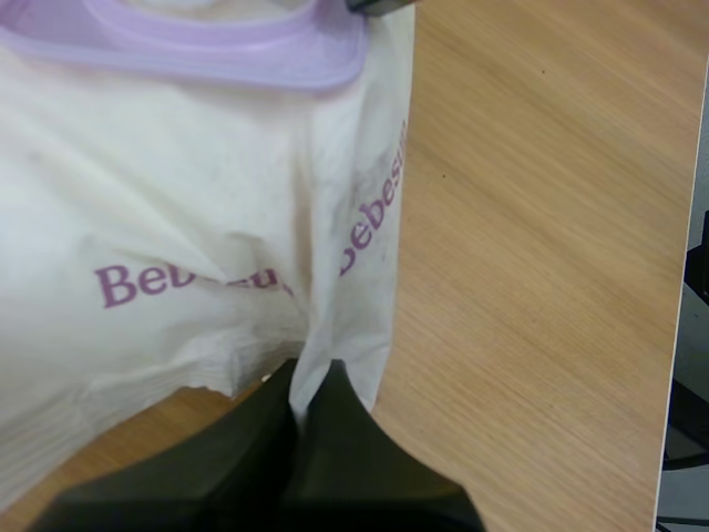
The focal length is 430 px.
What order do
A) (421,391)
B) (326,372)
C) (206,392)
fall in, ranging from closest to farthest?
(326,372) < (206,392) < (421,391)

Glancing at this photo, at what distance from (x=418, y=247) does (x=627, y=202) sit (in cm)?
15.0

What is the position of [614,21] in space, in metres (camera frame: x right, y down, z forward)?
(0.212, -0.205, 0.359)

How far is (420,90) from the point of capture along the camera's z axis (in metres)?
0.23

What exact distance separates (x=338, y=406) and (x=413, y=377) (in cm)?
7.6

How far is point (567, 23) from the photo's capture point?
12.99 inches

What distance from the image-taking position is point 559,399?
0.17 meters

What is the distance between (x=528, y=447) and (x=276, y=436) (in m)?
0.12

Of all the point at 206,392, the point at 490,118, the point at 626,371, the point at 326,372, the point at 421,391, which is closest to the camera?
the point at 326,372

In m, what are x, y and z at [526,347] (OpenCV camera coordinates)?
(0.069, 0.034, 0.180)

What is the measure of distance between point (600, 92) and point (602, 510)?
10.47 inches

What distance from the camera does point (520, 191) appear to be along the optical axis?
0.732 ft

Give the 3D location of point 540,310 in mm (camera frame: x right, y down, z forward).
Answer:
(79, 20, 191)

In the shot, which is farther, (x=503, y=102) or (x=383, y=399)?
(x=503, y=102)

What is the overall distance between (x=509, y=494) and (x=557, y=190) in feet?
0.52

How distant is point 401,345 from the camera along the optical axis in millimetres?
162

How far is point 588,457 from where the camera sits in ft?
0.55

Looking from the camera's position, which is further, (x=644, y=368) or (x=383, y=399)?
(x=644, y=368)

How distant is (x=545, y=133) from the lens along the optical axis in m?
0.26

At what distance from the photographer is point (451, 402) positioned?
0.16m

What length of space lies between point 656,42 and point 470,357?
0.37 metres

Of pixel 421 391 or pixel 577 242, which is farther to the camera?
pixel 577 242

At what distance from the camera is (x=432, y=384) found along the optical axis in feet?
0.52
